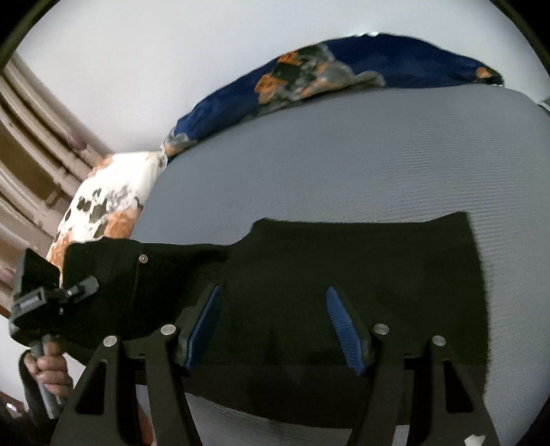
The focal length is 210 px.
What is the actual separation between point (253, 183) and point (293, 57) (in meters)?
0.303

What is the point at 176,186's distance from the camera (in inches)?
19.52

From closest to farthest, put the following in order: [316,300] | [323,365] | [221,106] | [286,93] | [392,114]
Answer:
[323,365]
[316,300]
[392,114]
[286,93]
[221,106]

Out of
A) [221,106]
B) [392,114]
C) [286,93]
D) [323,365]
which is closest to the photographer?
[323,365]

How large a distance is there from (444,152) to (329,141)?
0.621 ft

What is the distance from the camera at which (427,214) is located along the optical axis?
0.630 ft

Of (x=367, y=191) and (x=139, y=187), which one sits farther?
(x=139, y=187)

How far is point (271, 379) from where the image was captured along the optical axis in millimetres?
140

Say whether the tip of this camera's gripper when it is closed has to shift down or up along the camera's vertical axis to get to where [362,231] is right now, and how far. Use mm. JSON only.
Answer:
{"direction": "up", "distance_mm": 38}

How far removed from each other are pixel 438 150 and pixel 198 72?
1.980 ft

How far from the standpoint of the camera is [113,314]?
159 millimetres

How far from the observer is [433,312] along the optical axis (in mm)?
124

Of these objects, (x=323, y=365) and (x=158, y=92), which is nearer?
(x=323, y=365)

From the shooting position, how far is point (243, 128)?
479 millimetres

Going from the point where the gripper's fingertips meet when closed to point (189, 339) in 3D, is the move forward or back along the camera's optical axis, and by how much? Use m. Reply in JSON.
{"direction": "back", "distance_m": 0.060}

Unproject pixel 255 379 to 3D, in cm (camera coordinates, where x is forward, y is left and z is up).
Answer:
(14.3, 1.5, -12.1)

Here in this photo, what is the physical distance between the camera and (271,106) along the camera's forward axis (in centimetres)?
43.9

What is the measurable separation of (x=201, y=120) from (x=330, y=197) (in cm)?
43.4

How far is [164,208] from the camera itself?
0.474m

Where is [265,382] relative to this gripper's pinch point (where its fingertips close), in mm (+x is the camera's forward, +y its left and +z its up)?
(11, 7, -85)

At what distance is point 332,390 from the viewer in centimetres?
12.2

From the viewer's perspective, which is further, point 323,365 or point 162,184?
point 162,184

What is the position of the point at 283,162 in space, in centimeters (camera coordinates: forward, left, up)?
(34.3, -1.6, 11.9)

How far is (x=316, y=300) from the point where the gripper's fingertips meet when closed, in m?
0.059

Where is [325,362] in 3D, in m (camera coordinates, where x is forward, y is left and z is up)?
(0.138, -0.040, -0.100)

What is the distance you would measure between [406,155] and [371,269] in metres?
0.180

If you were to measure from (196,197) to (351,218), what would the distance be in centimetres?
31.5
